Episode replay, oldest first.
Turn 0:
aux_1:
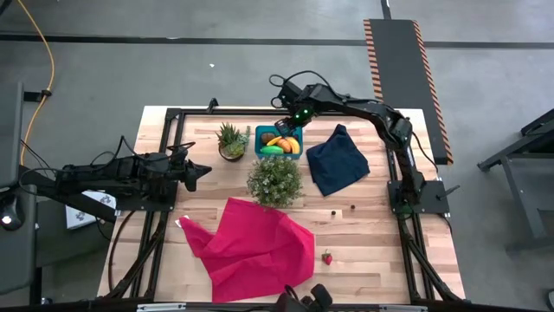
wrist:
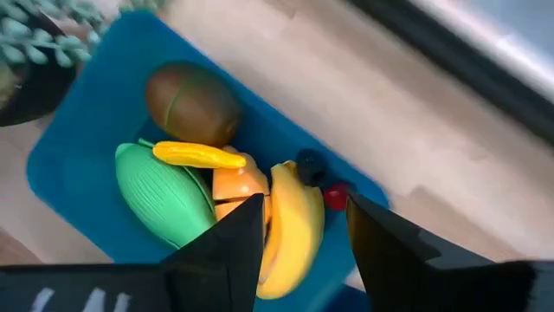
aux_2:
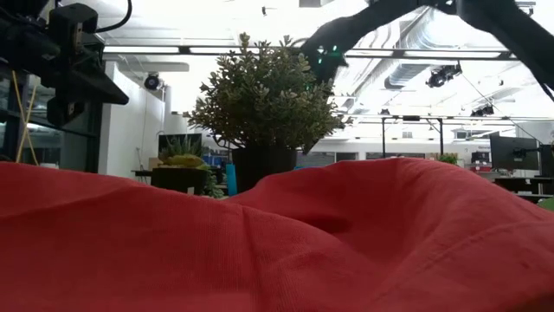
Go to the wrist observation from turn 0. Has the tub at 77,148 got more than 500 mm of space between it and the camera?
No.
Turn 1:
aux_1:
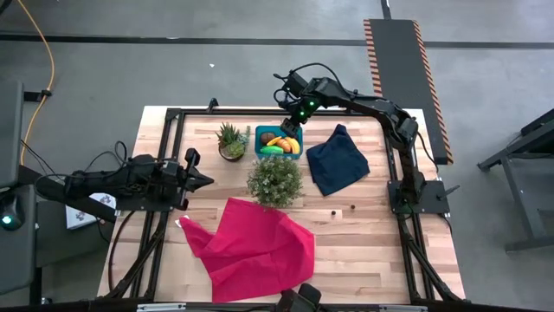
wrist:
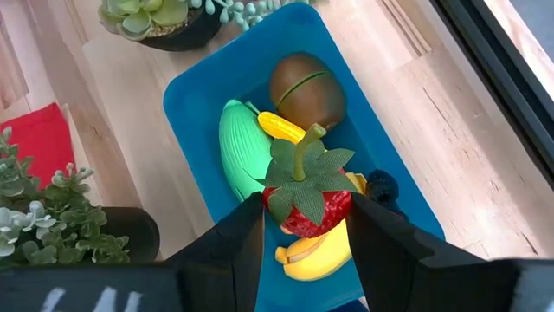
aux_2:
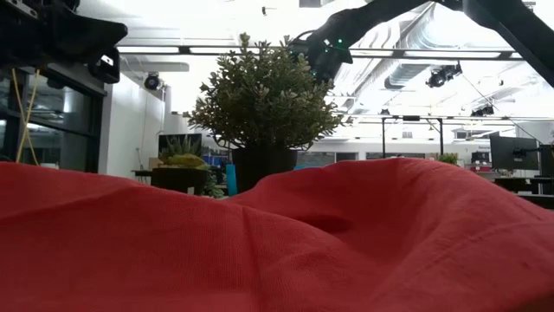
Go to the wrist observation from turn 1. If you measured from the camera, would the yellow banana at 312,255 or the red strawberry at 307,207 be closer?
The red strawberry is closest.
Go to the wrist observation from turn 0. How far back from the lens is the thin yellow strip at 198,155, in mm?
I'd say 176 mm.
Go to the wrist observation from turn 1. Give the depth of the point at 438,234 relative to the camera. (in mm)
Somewhere near 162 mm.
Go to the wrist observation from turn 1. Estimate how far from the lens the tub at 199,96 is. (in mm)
226 mm.
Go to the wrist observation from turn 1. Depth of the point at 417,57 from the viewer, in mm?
Roughly 225 mm from the viewpoint.
